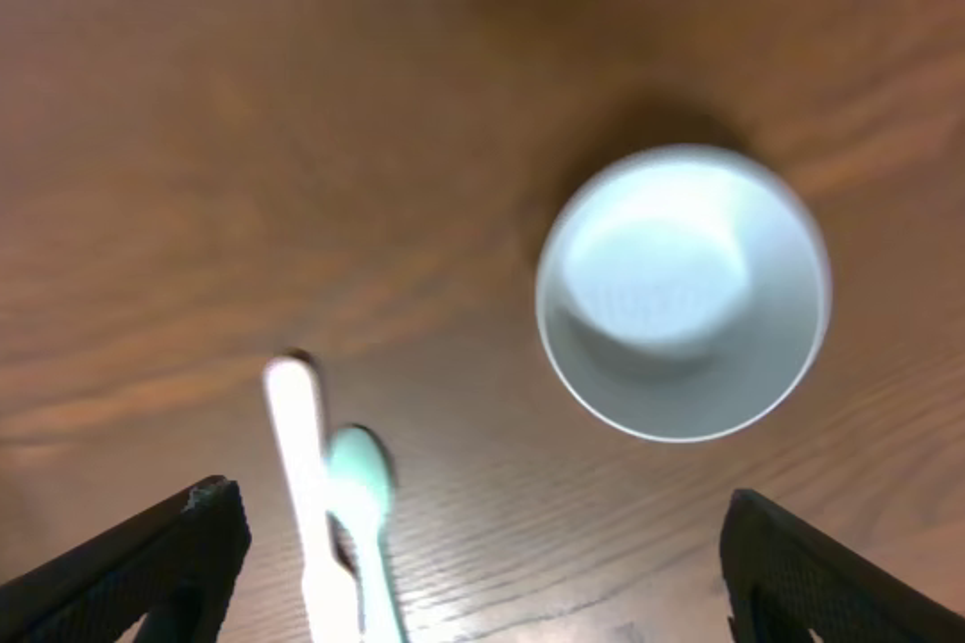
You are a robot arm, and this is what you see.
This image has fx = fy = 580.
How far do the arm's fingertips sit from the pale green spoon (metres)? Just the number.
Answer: 0.217
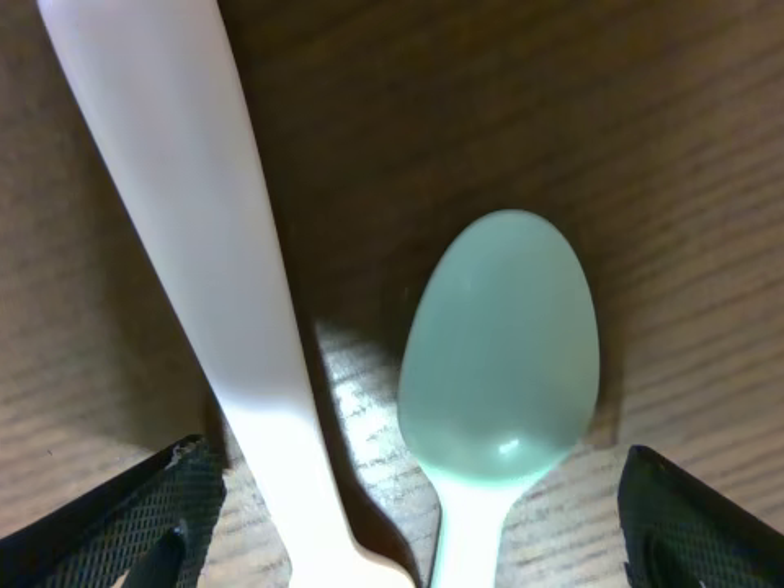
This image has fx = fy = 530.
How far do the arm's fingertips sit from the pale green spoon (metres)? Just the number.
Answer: 0.027
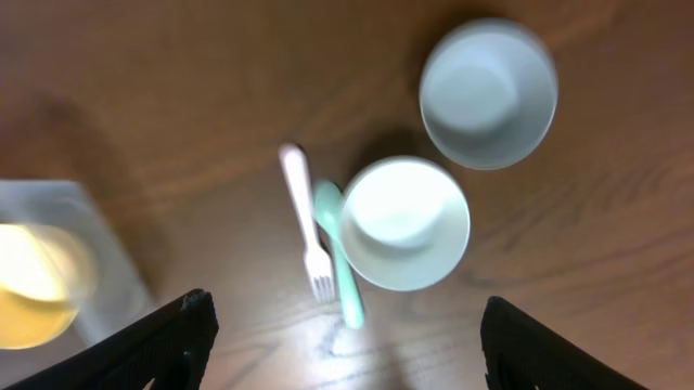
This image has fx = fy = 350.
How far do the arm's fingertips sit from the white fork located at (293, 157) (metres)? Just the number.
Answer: 0.275
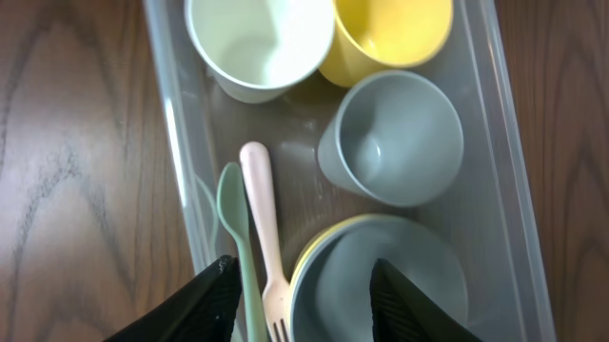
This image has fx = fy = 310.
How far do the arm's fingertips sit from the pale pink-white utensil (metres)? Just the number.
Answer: 0.148
